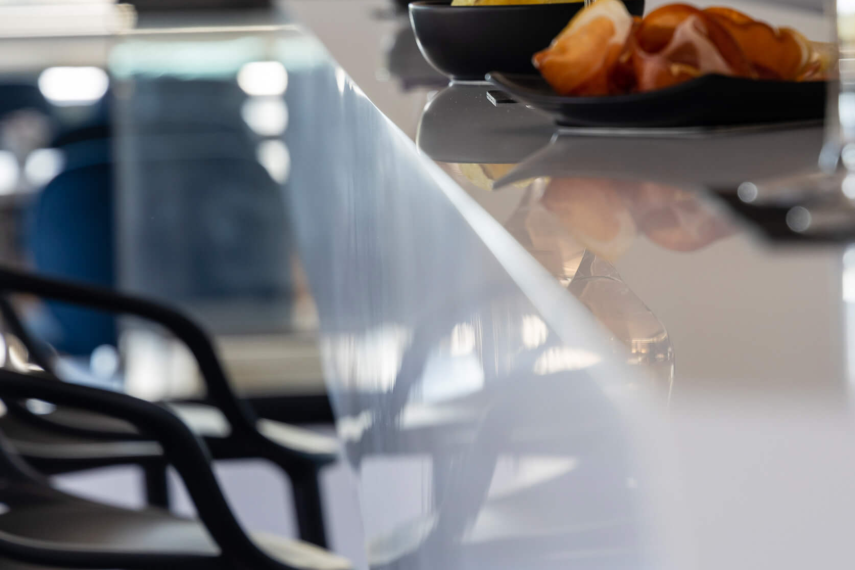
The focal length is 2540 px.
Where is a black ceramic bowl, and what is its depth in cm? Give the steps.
Pixel: (491, 33)
Opposite edges: (416, 40), (639, 14)
Size in the image = sqrt((639 - 416)**2 + (40 - 14)**2) = 225 px
Real size ~ 12.1 cm
Depth = focal length * real size / size in the image = 2540 * 12.1 / 225 = 136.6 cm
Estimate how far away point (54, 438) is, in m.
1.93
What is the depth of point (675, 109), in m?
1.10
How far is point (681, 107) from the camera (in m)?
1.10
